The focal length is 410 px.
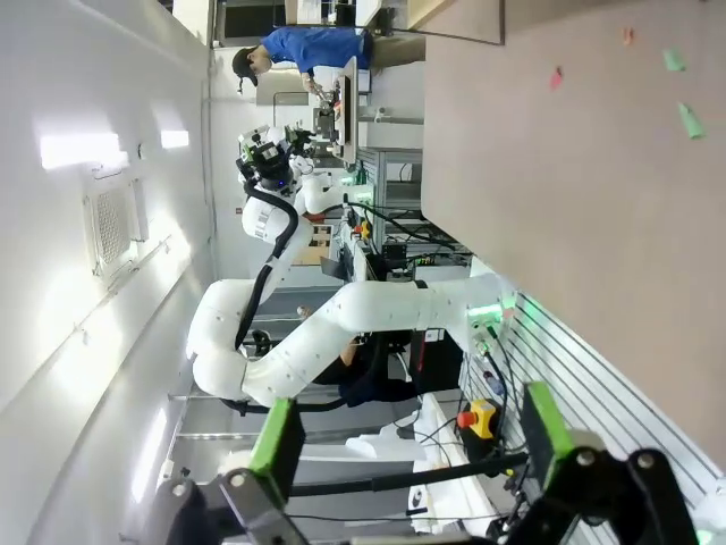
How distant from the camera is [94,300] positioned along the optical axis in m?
2.377

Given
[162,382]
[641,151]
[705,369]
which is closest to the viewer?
[705,369]

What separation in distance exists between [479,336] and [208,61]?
5.263 m

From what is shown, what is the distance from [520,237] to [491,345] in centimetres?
38.2

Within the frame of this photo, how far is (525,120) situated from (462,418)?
28.06 inches

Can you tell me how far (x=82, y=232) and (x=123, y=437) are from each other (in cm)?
154.6

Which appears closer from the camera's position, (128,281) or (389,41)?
(389,41)

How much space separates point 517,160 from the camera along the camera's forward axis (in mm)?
533

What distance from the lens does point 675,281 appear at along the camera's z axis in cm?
27.6

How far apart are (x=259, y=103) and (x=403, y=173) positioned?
3.214 metres

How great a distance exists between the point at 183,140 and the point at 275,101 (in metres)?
1.469

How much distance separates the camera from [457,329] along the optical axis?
2.953 feet

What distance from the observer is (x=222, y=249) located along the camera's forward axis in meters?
5.389

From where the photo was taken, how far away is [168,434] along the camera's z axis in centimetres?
301.4

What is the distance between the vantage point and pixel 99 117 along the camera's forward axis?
2278mm

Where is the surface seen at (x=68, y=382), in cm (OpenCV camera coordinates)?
(-170.4, 57.4, 199.2)

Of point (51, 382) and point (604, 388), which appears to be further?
point (51, 382)

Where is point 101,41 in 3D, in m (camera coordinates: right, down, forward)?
(-1.745, -1.670, 2.089)

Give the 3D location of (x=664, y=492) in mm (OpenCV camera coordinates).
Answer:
(70, 47, 66)

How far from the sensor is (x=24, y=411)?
5.036 ft

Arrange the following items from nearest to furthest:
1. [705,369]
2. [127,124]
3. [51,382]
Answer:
[705,369]
[51,382]
[127,124]

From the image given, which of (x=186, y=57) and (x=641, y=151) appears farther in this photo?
(x=186, y=57)

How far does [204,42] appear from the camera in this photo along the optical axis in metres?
4.424
